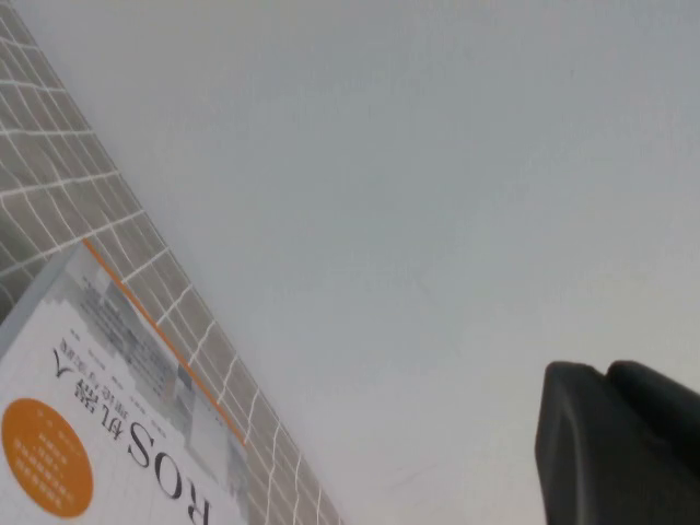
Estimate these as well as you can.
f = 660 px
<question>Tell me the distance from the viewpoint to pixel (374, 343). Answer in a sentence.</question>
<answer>The distance between the camera and pixel (374, 343) comes out to 77.8 cm.</answer>
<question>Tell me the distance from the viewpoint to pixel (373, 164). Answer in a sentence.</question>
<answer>The distance between the camera and pixel (373, 164) comes out to 70.6 cm.</answer>
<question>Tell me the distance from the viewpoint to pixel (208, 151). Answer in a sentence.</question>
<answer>The distance between the camera and pixel (208, 151) comes out to 71.9 cm.</answer>
